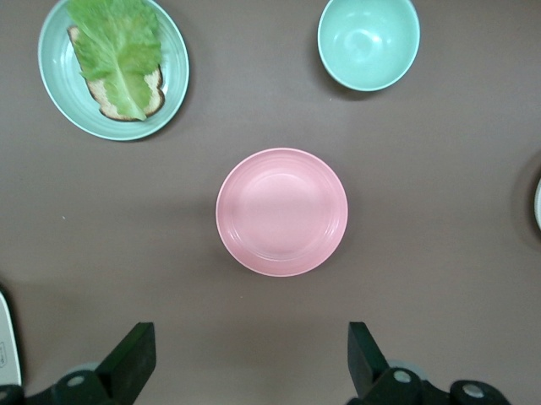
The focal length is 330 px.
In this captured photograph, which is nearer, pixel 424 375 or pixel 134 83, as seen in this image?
pixel 134 83

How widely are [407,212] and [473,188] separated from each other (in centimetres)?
11.3

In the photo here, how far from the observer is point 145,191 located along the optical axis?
50.2cm

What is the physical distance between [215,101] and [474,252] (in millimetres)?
484

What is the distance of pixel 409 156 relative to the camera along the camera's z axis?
0.508 meters

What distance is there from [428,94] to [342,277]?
31.5 cm

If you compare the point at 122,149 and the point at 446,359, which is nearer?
the point at 122,149

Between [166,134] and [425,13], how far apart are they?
1.372 feet

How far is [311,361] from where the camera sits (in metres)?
0.568

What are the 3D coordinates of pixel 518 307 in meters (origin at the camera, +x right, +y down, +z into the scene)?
(0.427, 0.177, 0.565)

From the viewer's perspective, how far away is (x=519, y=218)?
0.534m

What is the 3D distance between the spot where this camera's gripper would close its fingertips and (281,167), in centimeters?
35.5

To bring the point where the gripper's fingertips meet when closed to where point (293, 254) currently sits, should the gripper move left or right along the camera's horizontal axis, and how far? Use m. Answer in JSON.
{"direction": "right", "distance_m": 0.043}

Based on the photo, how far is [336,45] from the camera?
0.458m

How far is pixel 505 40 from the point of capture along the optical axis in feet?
1.578

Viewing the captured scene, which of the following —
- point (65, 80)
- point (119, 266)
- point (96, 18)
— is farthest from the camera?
point (119, 266)

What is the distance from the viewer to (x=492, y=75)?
49.0cm

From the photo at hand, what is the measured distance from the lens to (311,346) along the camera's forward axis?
0.562 meters

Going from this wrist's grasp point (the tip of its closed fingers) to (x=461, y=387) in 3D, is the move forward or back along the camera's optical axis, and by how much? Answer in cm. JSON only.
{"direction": "back", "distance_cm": 6.7}

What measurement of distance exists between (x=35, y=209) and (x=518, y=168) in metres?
0.762

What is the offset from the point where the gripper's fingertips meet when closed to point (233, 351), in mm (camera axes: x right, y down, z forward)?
(-57, 187, 394)

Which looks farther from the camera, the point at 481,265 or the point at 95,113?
the point at 481,265

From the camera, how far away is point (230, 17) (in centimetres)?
46.1

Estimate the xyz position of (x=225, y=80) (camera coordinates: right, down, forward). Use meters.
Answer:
(-0.070, -0.184, 0.477)

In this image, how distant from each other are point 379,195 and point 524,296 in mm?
320

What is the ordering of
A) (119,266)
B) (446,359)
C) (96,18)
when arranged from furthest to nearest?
(446,359), (119,266), (96,18)

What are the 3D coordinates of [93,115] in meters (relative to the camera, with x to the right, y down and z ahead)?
(-0.258, -0.131, 0.467)
